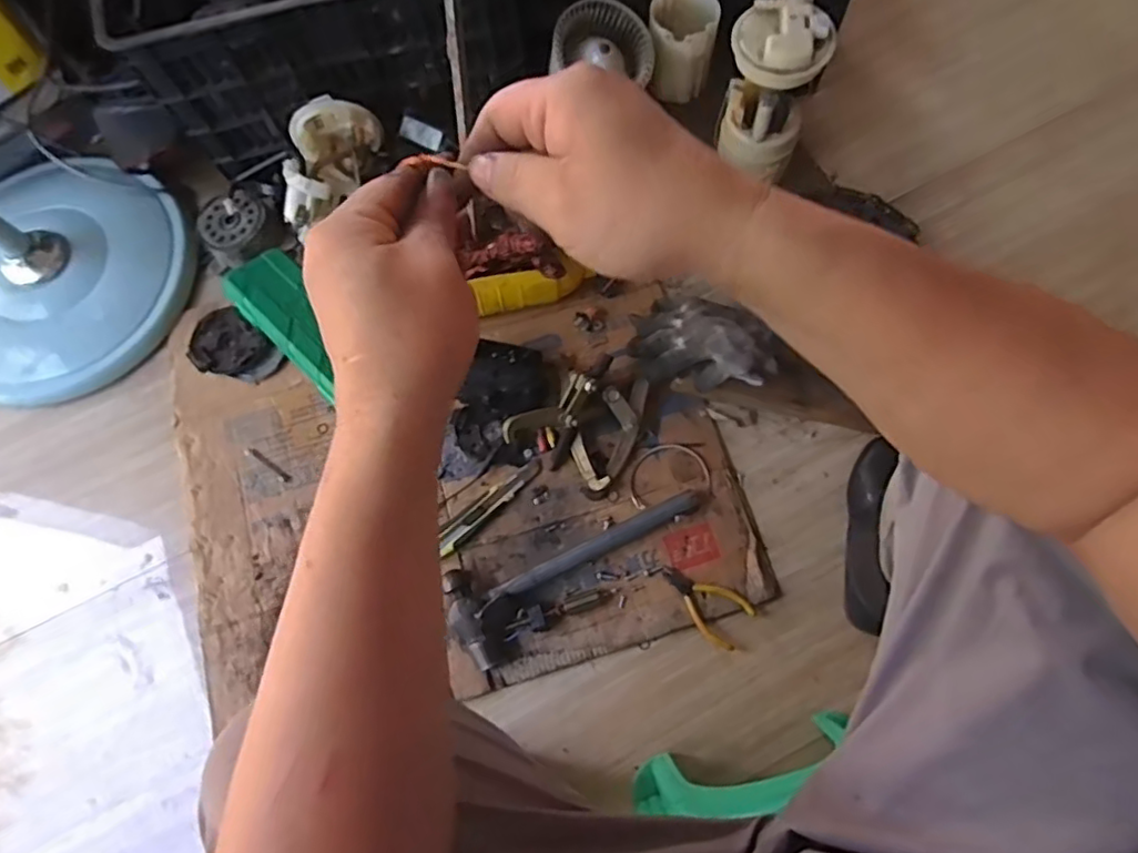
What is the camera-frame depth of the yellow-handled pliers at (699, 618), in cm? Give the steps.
Edge pixels: (670, 567), (749, 615)
Physical span across the line of sight ≈ 11.2 cm
Span in pixels = sqrt((749 - 670)^2 + (615 - 567)^2) = 92 px
Focal length ≈ 650 px
Distance from the camera = focal length * physical span / span in pixels = 650 * 11.2 / 92 = 79.1 cm
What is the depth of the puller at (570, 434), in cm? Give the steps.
Edge pixels: (617, 360), (546, 467)
Physical span across the line of sight ≈ 16.1 cm
Span in pixels = sqrt((617 - 546)^2 + (467 - 360)^2) = 128 px
Distance from the camera = focal length * physical span / span in pixels = 650 * 16.1 / 128 = 81.8 cm
